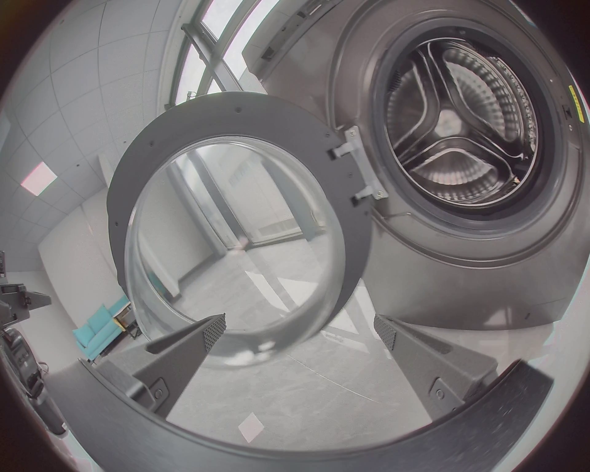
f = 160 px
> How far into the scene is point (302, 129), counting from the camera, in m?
roughly 0.197 m
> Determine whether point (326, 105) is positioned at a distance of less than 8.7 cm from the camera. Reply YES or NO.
NO
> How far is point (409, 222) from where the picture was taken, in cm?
roughly 24.3 cm
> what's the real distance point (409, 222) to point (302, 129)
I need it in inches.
roughly 9.1 in
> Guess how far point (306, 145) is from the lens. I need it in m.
roughly 0.203 m
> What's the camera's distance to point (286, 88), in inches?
roughly 9.1 in
